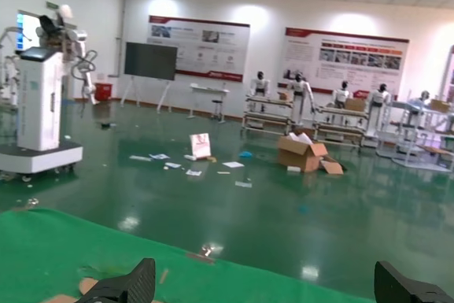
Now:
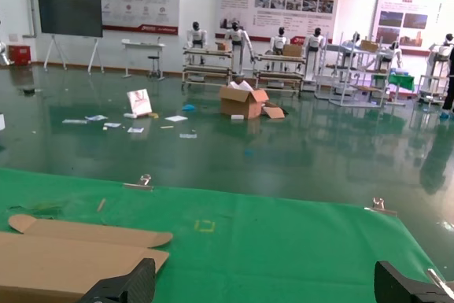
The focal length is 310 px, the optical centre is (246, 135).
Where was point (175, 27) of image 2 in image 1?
[240, 75]
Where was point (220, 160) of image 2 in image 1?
[273, 213]
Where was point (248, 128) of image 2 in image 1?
[303, 181]
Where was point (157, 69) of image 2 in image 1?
[219, 113]
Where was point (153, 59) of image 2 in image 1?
[216, 103]
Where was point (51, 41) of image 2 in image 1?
[130, 81]
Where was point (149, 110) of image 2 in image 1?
[208, 154]
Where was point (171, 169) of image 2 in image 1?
[224, 218]
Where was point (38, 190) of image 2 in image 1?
[108, 248]
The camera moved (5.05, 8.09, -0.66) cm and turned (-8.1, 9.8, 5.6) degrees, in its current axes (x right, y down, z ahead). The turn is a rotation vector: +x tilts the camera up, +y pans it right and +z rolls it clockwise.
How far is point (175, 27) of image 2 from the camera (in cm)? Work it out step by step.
Same point in image 1: (240, 75)
Lens distortion: small
With the camera's turn undone = (240, 75) rotated by (8.1, -9.8, -5.6) degrees = (176, 30)
Shift in y = 30 - 27 = 3 px, too small to triangulate
Depth by eye ~ 758.8 cm
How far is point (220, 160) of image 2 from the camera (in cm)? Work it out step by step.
Same point in image 1: (273, 213)
Lens distortion: small
With the camera's turn undone = (273, 213) rotated by (8.1, -9.8, -5.6) degrees = (225, 167)
Shift in y = 167 - 160 = 7 px, too small to triangulate
Depth by eye ~ 306.9 cm
